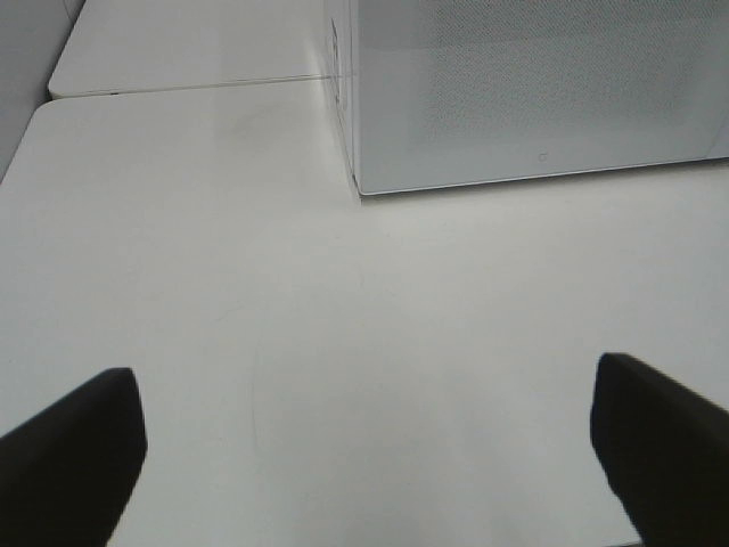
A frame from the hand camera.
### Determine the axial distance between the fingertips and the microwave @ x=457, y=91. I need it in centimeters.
39 cm

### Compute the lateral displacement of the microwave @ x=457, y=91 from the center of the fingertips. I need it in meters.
0.09 m right

